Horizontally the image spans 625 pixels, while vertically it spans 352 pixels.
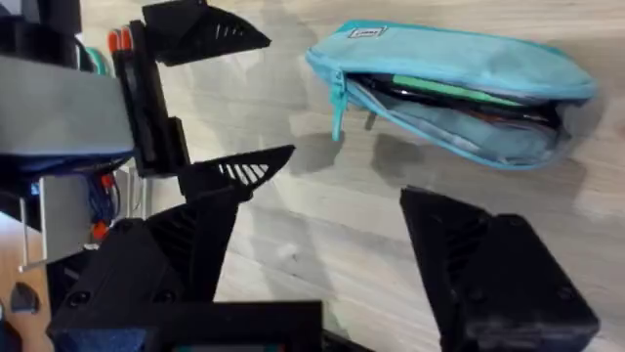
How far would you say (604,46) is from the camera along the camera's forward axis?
0.929 feet

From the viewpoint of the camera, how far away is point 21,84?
21.0cm

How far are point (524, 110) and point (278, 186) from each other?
0.297m

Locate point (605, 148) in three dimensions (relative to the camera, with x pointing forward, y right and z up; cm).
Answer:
(29.3, 23.8, 1.9)

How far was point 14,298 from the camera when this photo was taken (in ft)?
3.623

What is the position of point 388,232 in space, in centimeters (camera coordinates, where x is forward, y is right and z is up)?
(40.4, 8.1, -7.0)

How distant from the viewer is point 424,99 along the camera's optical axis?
29.7 centimetres

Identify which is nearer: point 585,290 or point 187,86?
point 585,290

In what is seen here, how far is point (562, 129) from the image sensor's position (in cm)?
26.9

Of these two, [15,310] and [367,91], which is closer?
[367,91]

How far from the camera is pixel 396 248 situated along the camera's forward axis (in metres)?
0.402

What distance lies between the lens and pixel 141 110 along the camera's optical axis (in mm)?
279

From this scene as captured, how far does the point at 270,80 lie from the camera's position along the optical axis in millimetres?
452

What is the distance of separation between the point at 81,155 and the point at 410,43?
265mm

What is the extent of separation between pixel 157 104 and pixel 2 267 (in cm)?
130.6

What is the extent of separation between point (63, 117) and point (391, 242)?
324 mm

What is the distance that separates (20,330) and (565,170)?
159.5cm

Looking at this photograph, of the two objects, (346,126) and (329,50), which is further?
(346,126)

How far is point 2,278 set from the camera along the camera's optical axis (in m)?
1.181

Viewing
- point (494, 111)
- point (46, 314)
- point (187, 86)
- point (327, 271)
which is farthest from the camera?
point (46, 314)

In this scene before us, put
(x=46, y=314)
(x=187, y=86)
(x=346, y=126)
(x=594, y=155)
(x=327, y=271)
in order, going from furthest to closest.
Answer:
1. (x=46, y=314)
2. (x=187, y=86)
3. (x=327, y=271)
4. (x=346, y=126)
5. (x=594, y=155)

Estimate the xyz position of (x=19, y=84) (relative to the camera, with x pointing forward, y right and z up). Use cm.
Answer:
(20.9, -17.5, 5.0)

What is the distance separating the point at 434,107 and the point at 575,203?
0.508ft
